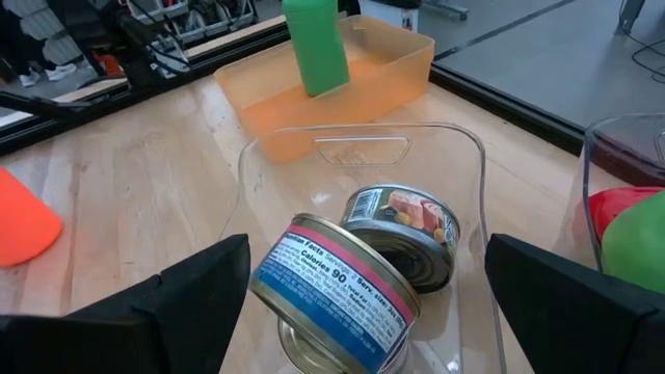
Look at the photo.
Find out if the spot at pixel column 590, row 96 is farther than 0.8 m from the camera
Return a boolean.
True
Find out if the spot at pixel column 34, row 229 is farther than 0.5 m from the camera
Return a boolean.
False
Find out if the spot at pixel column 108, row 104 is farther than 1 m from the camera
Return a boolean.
False
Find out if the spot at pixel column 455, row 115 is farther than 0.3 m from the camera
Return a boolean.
True
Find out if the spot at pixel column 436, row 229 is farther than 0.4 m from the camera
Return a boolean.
False
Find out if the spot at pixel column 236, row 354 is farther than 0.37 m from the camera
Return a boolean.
False
